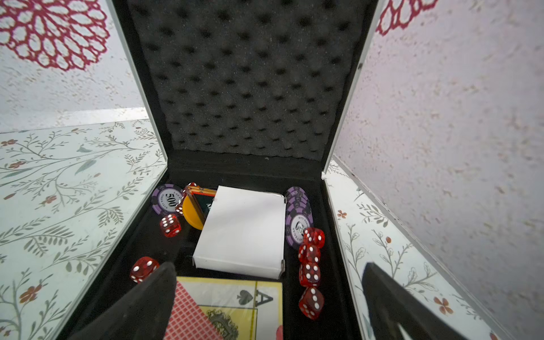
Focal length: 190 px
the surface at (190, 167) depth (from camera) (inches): 9.3
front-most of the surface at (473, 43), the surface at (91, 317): surface at (91, 317)
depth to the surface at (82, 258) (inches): 7.4
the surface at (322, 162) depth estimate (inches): 9.7
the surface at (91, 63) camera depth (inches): 14.0
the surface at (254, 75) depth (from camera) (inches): 7.4
